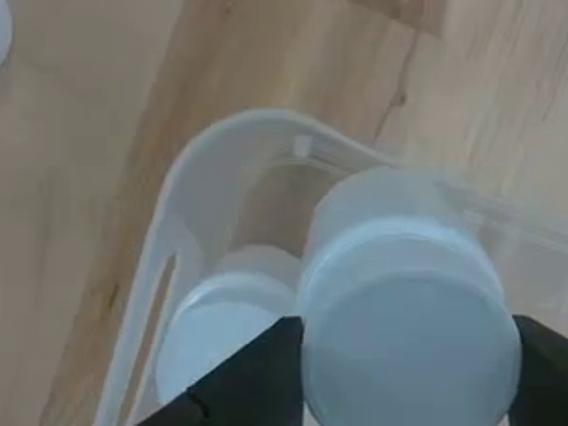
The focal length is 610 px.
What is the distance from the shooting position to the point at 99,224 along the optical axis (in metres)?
0.213

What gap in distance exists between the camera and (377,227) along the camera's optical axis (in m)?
0.106

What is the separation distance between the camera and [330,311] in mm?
93

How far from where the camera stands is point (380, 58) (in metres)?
0.206

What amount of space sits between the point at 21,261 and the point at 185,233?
0.056m

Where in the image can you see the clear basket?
[196,216]

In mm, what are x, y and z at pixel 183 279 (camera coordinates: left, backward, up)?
(34, -214, -24)

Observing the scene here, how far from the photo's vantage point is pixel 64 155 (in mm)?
211

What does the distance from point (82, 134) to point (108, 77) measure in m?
0.021

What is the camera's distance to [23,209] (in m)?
0.213

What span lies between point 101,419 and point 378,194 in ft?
0.479

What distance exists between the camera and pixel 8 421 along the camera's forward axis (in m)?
0.221

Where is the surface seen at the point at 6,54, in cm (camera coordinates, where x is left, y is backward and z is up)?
(8.8, -20.7, 5.1)

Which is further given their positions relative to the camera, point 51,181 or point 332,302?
point 51,181

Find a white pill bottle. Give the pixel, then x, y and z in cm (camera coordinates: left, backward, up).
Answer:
(412, 341), at (-2.0, -9.3, -2.0)

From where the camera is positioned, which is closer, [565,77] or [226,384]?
[226,384]

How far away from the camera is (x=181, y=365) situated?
0.143 m

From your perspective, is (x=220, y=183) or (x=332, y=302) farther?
(x=220, y=183)

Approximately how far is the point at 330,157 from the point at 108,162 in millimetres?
74
